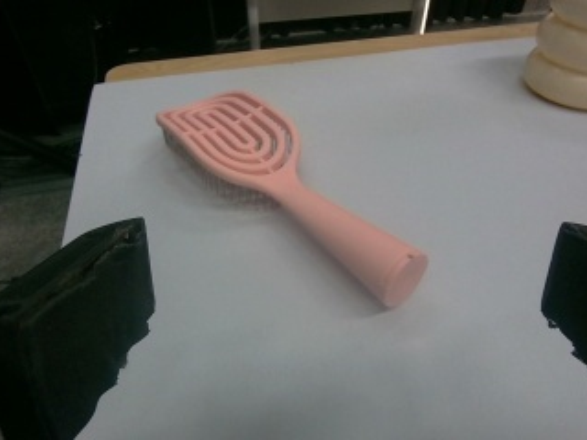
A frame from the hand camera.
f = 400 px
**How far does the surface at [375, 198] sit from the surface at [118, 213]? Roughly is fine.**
The real-world distance between the surface at [118, 213] and the surface at [375, 198] is approximately 0.17 meters.

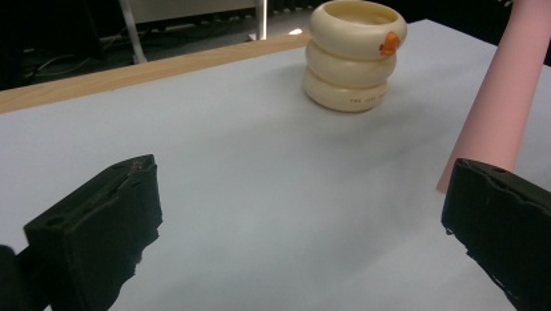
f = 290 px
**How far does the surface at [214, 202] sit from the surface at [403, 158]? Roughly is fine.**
The real-world distance between the surface at [403, 158] and the surface at [214, 202] is approximately 0.19 meters.

